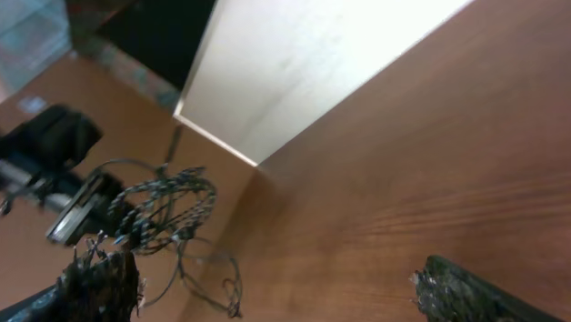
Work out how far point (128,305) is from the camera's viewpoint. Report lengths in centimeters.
8.9 centimetres
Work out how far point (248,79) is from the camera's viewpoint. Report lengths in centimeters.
82.4 centimetres
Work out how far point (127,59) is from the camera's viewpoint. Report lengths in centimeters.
109.3 centimetres
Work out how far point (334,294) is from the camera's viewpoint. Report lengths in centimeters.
36.1 centimetres
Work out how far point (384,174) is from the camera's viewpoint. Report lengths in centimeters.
41.4 centimetres
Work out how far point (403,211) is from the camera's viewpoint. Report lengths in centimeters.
34.0 centimetres
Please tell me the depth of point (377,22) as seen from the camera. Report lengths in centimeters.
57.5 centimetres
